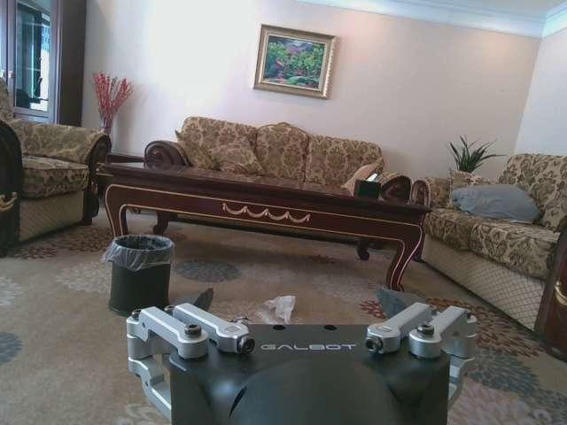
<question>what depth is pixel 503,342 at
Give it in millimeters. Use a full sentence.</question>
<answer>The distance between the lens and pixel 503,342 is 1481 mm.</answer>
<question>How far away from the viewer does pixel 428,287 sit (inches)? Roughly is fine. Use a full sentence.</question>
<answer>Pixel 428,287 is at a depth of 83 in.</answer>
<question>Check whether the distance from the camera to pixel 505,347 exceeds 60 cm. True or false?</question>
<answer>true</answer>
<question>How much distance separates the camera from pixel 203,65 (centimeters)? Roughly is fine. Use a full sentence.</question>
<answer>Pixel 203,65 lies at roughly 363 cm from the camera.</answer>
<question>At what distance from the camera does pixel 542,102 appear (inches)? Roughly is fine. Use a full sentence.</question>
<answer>Pixel 542,102 sits 139 in from the camera.</answer>
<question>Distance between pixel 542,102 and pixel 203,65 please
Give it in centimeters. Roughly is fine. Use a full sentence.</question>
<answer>The actual distance between pixel 542,102 and pixel 203,65 is close to 353 cm.</answer>
